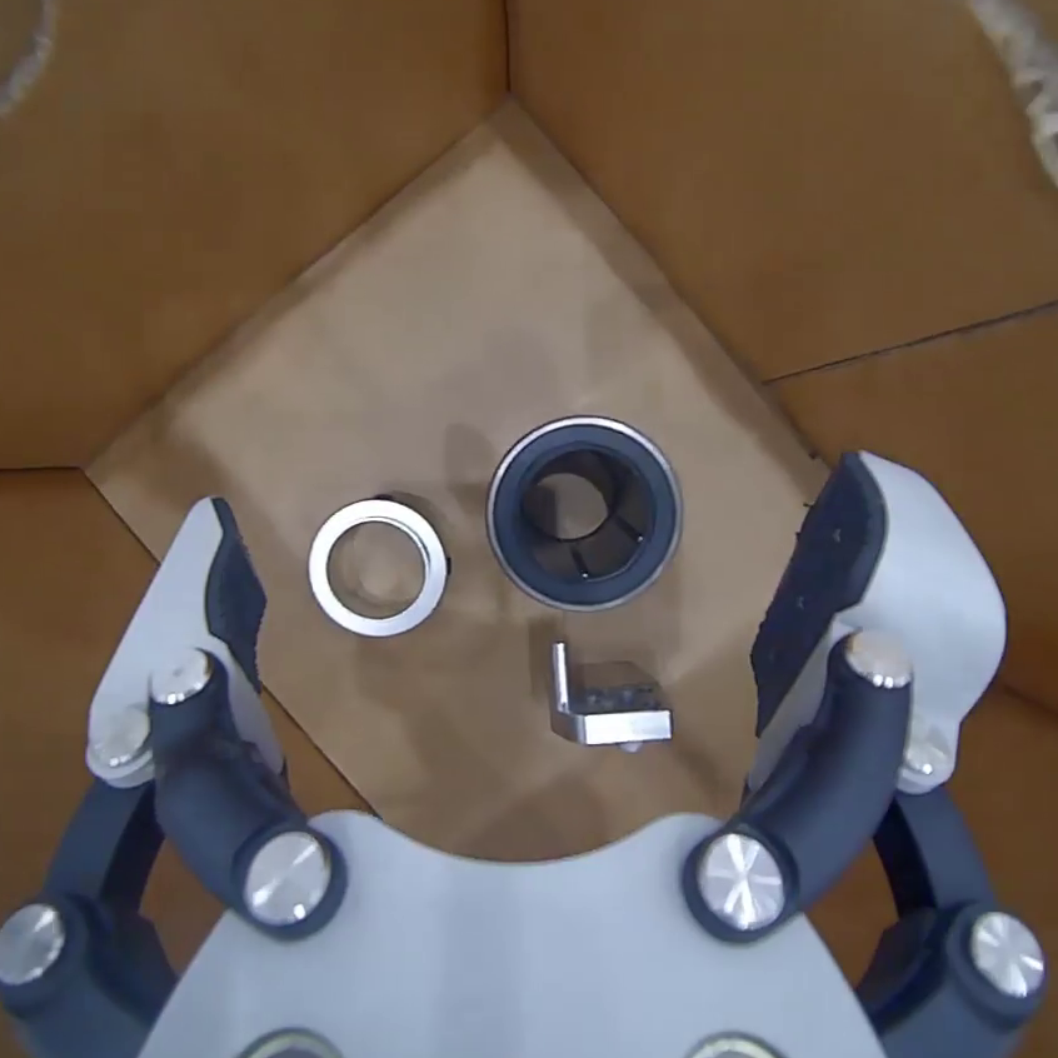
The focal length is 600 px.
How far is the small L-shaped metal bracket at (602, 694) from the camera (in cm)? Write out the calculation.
Real size ≈ 3.9 cm
Edges: (552, 694), (662, 694)
Apparent size = 662 - 552 = 110 px
Distance = focal length × real size / apparent size = 600 × 3.9 / 110 = 21.3 cm
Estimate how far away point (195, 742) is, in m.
0.071
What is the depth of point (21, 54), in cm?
9.5
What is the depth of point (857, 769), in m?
0.064
